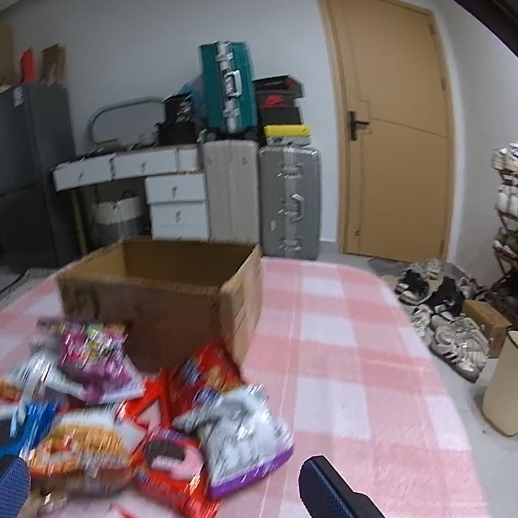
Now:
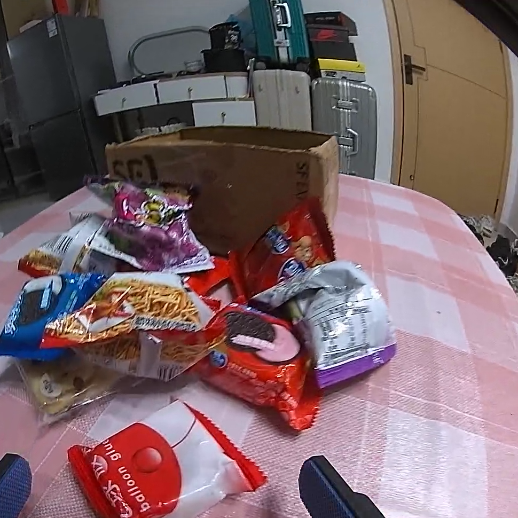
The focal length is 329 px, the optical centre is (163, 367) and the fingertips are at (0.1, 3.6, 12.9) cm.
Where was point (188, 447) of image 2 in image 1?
out of view
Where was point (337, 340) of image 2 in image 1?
[227, 462]
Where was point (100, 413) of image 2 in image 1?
[61, 514]
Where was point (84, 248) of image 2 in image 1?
[41, 380]
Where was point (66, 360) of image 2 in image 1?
[33, 476]
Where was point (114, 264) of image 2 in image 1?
[64, 395]
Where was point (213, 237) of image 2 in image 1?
[147, 358]
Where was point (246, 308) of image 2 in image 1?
[165, 434]
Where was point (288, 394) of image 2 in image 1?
[192, 503]
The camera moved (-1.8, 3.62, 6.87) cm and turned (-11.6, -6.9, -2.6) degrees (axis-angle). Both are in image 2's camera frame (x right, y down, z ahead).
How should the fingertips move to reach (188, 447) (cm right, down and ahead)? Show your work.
Match in image 1: out of view, so can't triangulate
Estimated depth ≈ 13.7 cm
Right of the camera = (x − centre x) × depth / focal length = (188 − 163) × 13.7 / 329 = 1.0 cm
Down from the camera = (y − centre y) × depth / focal length = (447 − 367) × 13.7 / 329 = 3.3 cm
From the fingertips = (right, down, depth) − fingertips = (1.0, 3.3, 13.7) − (0.1, 3.6, 12.9) = (0.9, -0.3, 0.8) cm
Would closing now pinch that exact spot? maybe
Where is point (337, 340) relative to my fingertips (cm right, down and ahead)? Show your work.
Match in image 1: (227, 462)
Lens distortion: too large to triangulate
Estimated depth ≈ 14.6 cm
Right of the camera ≈ 8.6 cm
Down from the camera ≈ -1.3 cm
From the fingertips = (right, down, depth) − fingertips = (8.6, -1.3, 14.6) − (0.1, 3.6, 12.9) = (8.5, -4.9, 1.7) cm
Would closing now pinch that exact spot? no
